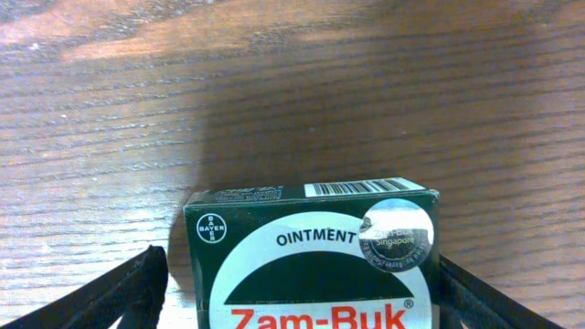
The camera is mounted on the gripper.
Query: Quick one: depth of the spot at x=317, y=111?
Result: 0.094m
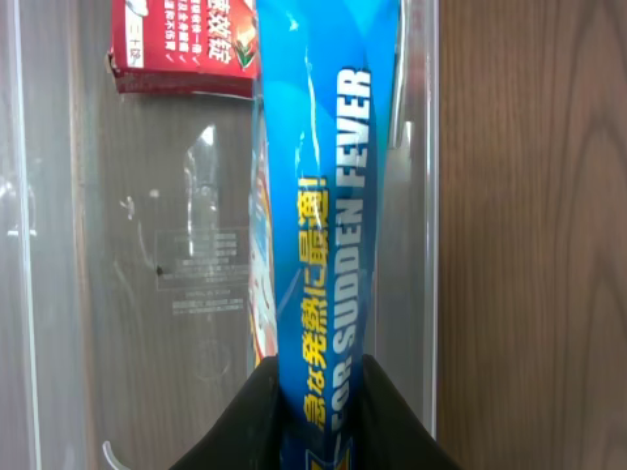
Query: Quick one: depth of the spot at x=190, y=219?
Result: 0.208m
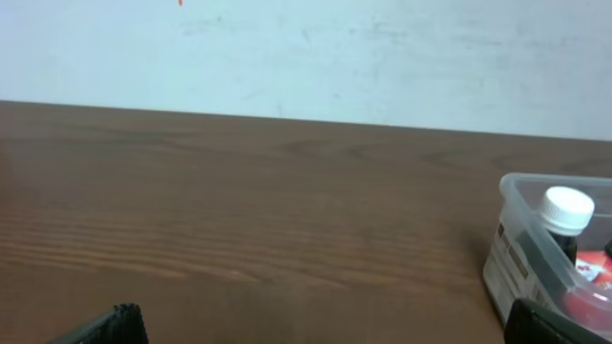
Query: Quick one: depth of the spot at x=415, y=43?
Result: 0.559m
